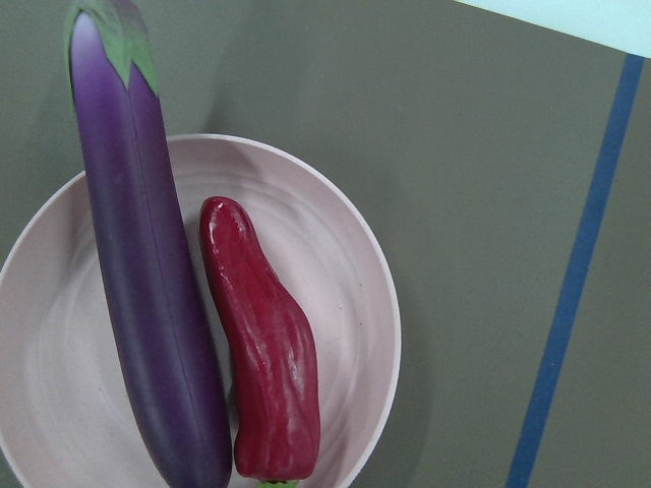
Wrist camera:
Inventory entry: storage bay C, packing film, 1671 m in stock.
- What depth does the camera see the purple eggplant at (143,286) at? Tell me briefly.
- 0.20m, roughly.
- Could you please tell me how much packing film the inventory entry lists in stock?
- The entry lists 1671 m of packing film in stock.
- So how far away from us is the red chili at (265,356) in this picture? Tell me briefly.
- 0.21m from the camera.
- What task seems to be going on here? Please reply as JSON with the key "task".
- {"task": "putting vegetables on a plate or taking them off it"}
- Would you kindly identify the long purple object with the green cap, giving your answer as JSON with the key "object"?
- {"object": "eggplant"}
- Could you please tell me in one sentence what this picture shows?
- A long purple eggplant and a shiny red pepper lie on a pale pink round dish, which sits on a grey surface with a blue stripe to the right.
